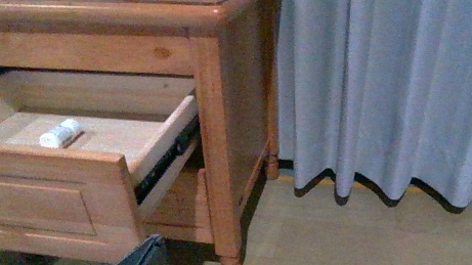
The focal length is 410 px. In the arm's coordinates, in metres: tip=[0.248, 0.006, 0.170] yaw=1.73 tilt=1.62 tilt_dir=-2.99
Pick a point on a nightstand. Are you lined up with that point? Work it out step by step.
Nightstand: at (215, 11)
Going straight down, the gripper lands: below the picture
Offset right in the picture ≈ -0.103 m
Offset up in the picture ≈ 0.419 m
Picture right, in the arm's axes = (cos(yaw), sin(yaw)) = (cos(1.73), sin(1.73)) = (-0.159, 0.987)
Picture up, in the arm's axes = (-sin(yaw), cos(yaw)) = (-0.987, -0.159)
Move = offset right × picture right + offset up × picture up = -0.103 × (-0.159, 0.987) + 0.419 × (-0.987, -0.159) = (-0.397, -0.168) m
Goal = tip + move = (0.248, 0.006) + (-0.397, -0.168) = (-0.149, -0.162) m
Length of the move = √((-0.397)² + (-0.168)²) = 0.431 m
Lined up (within 0.02 m)? 0.431 ≥ 0.02, so no
